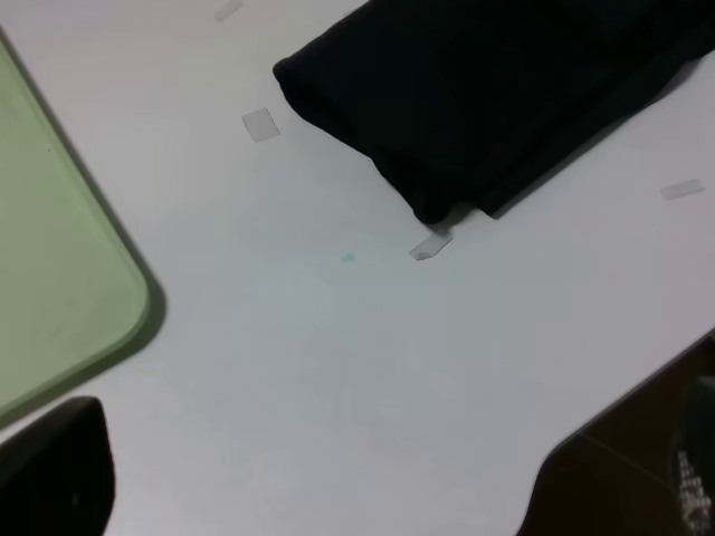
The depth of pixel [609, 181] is 17.6 inches.
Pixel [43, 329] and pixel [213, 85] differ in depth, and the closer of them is pixel [43, 329].
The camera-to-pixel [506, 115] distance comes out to 17.6 inches.
